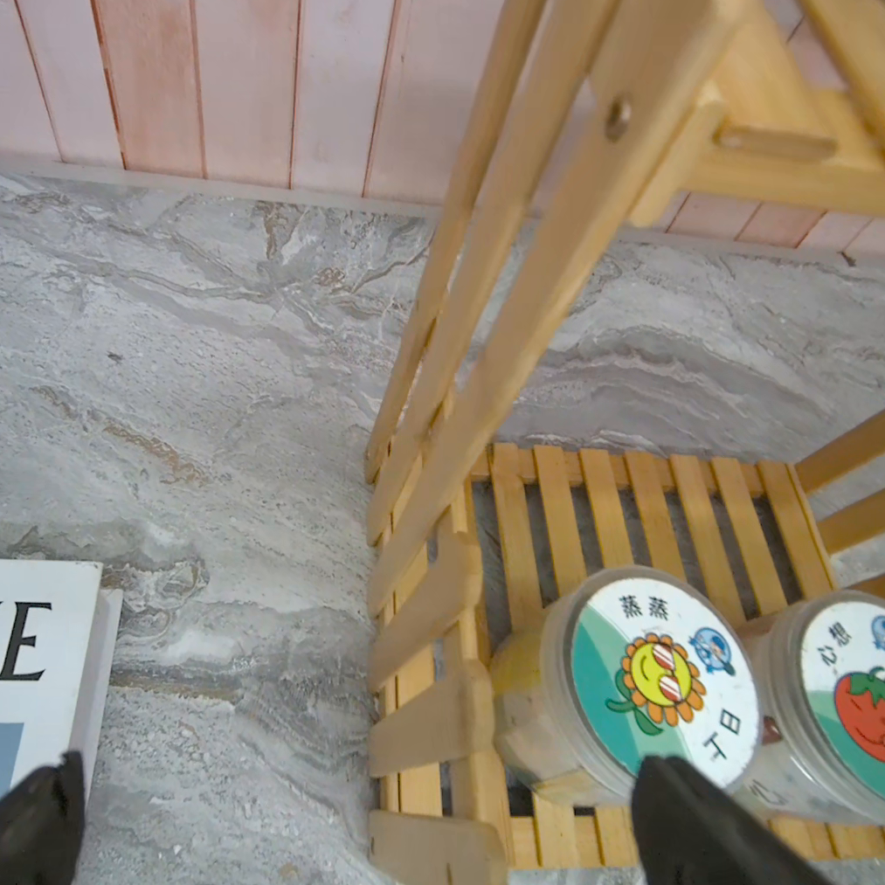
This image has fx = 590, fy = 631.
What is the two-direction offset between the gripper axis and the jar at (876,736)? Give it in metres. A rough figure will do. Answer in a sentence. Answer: It's 0.20 m right and 0.10 m down in the gripper's frame.
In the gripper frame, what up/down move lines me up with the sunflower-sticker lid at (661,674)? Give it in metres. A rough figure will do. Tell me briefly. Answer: It's 0.08 m down.
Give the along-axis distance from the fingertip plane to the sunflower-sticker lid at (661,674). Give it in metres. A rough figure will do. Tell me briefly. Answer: 0.10 m from the fingertips.
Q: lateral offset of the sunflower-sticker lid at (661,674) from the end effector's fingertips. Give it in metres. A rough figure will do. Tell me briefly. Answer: It's 0.11 m right.
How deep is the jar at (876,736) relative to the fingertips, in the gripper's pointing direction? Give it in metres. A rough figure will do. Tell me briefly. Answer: Around 0.09 m to go.
